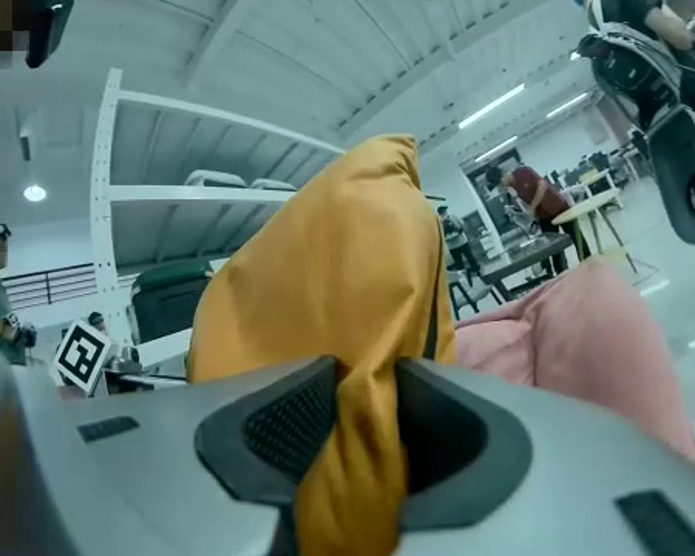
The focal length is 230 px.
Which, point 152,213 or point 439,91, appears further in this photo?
point 439,91

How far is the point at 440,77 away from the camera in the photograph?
7.170ft

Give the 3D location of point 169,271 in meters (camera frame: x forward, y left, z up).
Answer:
(0.660, 0.574, 0.009)

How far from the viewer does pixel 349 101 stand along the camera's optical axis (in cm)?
225.8

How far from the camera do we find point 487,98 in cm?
285.4

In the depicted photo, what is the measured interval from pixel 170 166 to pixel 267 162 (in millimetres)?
560

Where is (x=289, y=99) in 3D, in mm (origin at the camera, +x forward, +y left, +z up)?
(1934, 624, 1784)

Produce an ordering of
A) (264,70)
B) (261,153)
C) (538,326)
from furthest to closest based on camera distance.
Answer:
(264,70), (261,153), (538,326)

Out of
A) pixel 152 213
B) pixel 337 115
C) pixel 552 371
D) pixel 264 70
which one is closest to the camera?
pixel 552 371

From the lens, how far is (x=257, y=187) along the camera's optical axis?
3.575ft

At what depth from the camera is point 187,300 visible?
67.1 centimetres

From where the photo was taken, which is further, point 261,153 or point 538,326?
point 261,153

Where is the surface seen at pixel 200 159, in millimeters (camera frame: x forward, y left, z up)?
(1003, 771, 582)

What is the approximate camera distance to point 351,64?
172.0 cm

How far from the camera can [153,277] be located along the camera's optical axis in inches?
24.32

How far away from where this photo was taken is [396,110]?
2.66 metres

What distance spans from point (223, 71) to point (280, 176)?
1.09 metres

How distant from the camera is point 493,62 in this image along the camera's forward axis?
2.00 meters

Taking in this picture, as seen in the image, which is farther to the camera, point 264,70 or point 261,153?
point 264,70

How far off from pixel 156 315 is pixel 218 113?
0.83m

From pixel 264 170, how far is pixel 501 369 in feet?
5.06

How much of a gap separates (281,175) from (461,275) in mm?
1682

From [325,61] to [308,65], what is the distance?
0.17 meters
